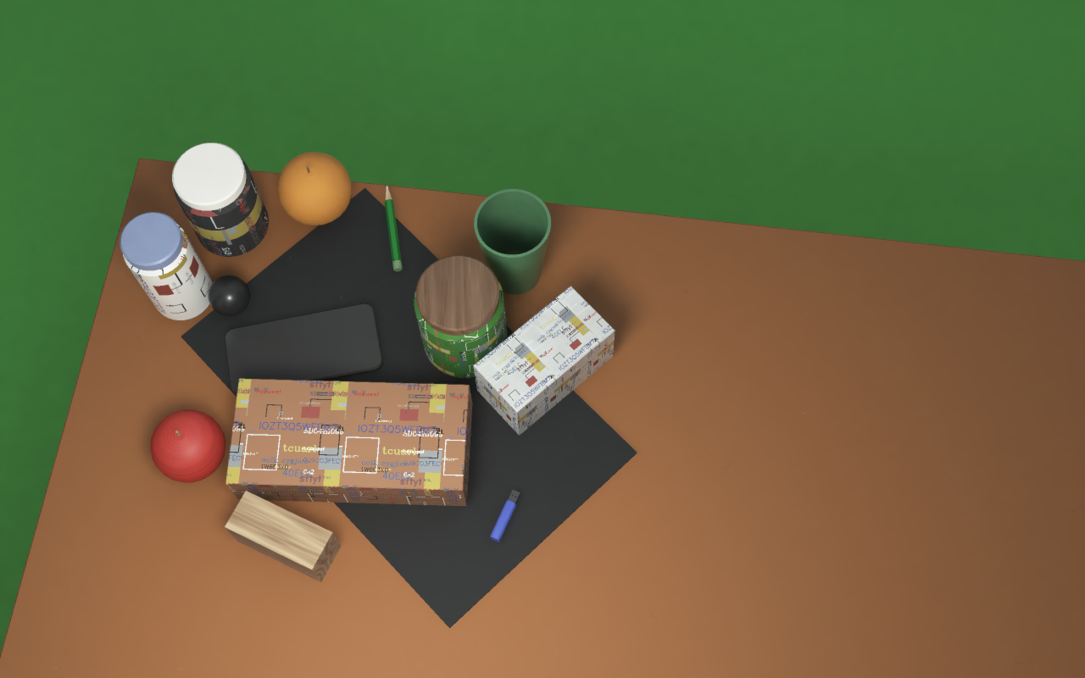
### How far off is pixel (725, 554) from whoever took this picture (m)?
1.32 m

### How far from the camera would you say the cup @ (513, 235) is (m)?
1.42 m

### From the camera, how far is pixel (372, 341) (m)?
1.40 m

### At what distance from the camera does the box @ (351, 441) appear (m)?
1.31 m

### Pixel (119, 117) vs pixel (380, 405): is the first one nearer the camera?
no

### The ball @ (229, 295) — depth (m)?
1.39 m

